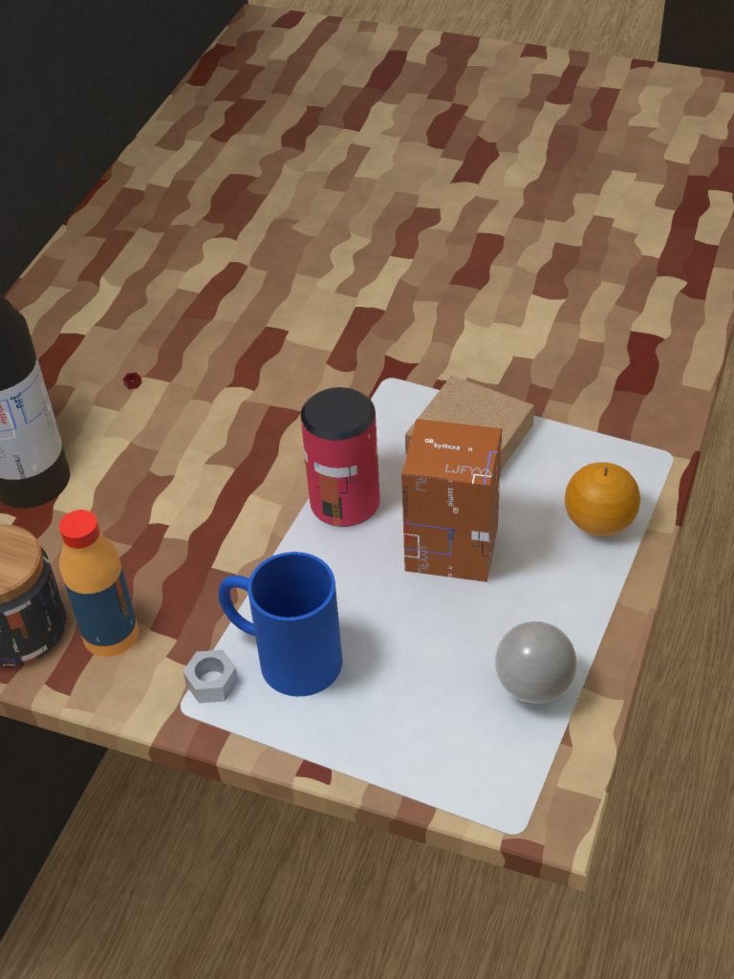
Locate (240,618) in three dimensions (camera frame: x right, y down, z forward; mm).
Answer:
(-107, 109, 1160)

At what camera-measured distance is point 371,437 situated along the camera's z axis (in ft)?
3.948

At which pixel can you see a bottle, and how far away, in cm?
(96, 586), 111.4 cm

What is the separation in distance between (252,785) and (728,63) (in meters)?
2.633

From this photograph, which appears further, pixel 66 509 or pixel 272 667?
pixel 66 509

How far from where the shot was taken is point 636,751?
2.043 m

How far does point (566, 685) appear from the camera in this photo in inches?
43.31

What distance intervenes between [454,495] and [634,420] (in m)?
0.292

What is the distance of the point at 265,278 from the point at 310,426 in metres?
0.388

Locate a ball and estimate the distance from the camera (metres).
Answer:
(535, 662), 1.085 metres

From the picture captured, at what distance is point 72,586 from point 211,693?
0.145m

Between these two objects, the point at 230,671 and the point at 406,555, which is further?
the point at 406,555

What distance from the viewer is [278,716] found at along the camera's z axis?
1.132 m

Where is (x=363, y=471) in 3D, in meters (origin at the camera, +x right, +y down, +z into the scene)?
(-0.003, -0.016, 1.222)

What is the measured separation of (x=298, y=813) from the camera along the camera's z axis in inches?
78.63

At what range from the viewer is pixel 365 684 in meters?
1.150

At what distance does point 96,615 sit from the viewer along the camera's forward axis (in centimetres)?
114.0

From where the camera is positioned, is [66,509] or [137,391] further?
[137,391]

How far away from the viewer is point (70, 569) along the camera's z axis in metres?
1.106
